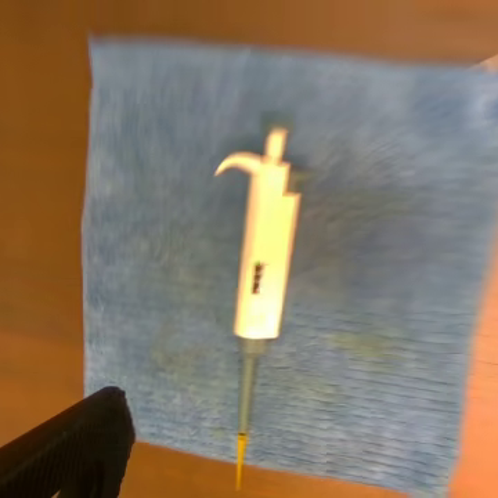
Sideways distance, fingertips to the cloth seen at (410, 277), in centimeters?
Maybe 5.2cm right.

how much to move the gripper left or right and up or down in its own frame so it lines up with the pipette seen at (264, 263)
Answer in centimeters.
Go 4.7cm left and 6.7cm down.

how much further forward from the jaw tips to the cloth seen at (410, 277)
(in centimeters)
Around 20.5cm to go.

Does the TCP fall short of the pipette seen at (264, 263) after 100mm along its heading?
yes

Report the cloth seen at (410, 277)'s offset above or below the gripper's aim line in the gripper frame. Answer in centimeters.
Go 8.2cm down.

